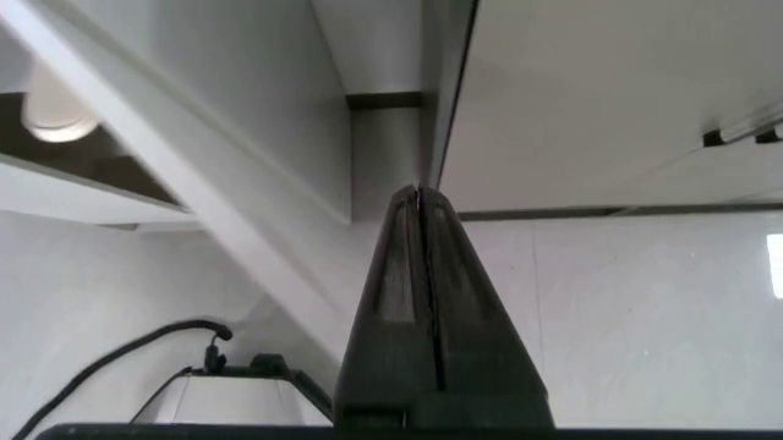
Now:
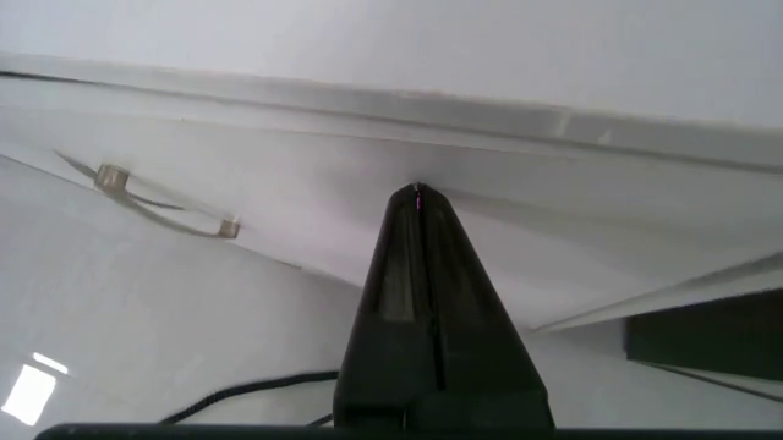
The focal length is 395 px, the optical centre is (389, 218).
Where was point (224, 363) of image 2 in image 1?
[83, 342]
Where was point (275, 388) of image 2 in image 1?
[141, 345]
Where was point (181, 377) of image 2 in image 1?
[39, 370]
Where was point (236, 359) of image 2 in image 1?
[95, 334]
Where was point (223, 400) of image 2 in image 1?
[94, 374]
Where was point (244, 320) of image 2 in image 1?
[92, 297]
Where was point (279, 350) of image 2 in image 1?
[136, 312]
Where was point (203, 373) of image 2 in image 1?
[63, 358]
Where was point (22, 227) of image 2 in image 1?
out of view
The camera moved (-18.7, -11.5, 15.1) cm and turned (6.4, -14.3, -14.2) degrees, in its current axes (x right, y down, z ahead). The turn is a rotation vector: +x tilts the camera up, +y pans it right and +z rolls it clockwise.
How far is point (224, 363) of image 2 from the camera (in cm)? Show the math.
Match in image 1: (83, 342)
Lens distortion: small
With the camera's turn undone = (83, 342) rotated by (-6.4, 14.3, 14.2) degrees = (189, 310)
Shift in y = 310 − 363 = -53 px
Pixels from centre = 310 − 218 = 92 px
Depth = (focal length × move down − pixels from centre × move ahead) / shift = (395 × (-11.5) − 92 × 15.1) / (-53) = (-4542.5 − 1389.2) / (-53) = -5931.7 / (-53) = 111.9 cm
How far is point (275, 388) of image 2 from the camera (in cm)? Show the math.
Match in image 1: (141, 345)
Lens distortion: small
With the camera's turn undone = (141, 345) rotated by (-6.4, 14.3, 14.2) degrees = (230, 328)
Shift in y = 328 − 388 = -60 px
Pixels from centre = 328 − 218 = 110 px
Depth = (focal length × move down − pixels from centre × move ahead) / shift = (395 × (-11.5) − 110 × 15.1) / (-60) = (-4542.5 − 1661) / (-60) = -6203.5 / (-60) = 103.4 cm
